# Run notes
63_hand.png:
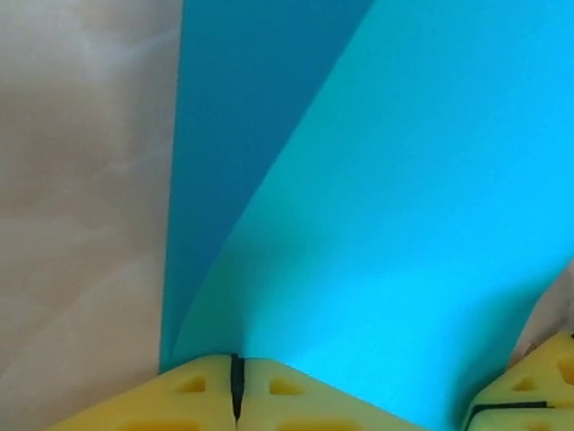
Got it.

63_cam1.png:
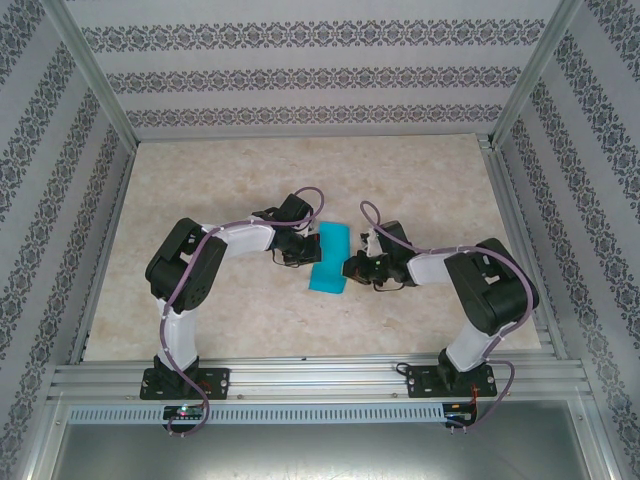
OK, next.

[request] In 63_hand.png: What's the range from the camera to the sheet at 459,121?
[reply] approx. 10.4 cm
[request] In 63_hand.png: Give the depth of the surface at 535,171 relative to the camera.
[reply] approx. 12.9 cm
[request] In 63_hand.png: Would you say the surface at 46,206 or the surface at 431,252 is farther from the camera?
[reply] the surface at 431,252
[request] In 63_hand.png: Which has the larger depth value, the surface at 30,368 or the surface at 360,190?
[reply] the surface at 360,190
